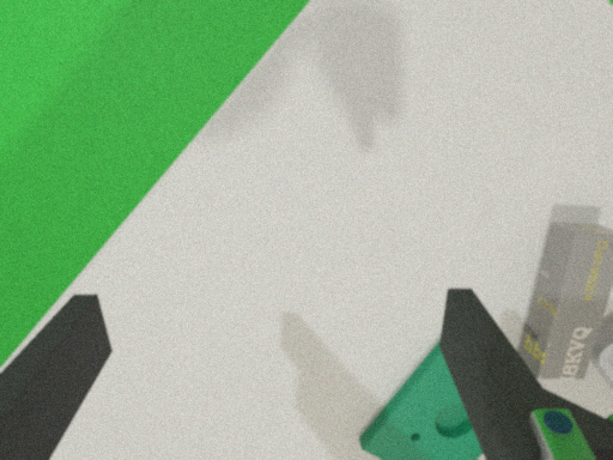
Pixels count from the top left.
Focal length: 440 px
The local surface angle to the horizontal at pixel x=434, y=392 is 0°.
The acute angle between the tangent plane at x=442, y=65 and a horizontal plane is 0°.
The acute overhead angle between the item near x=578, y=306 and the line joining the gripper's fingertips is 84°.
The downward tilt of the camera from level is 72°.
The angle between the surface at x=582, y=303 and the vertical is 90°.
